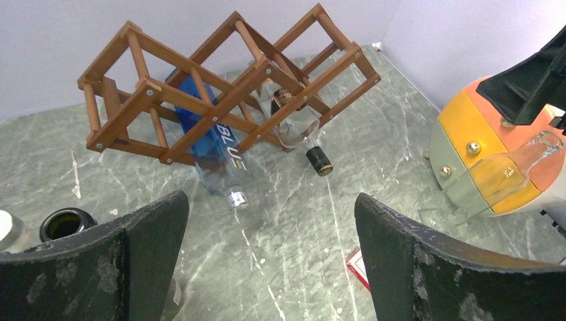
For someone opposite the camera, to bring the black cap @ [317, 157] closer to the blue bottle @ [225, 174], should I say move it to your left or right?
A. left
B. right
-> B. right
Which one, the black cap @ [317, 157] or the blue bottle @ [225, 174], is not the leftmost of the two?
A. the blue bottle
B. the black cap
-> B. the black cap
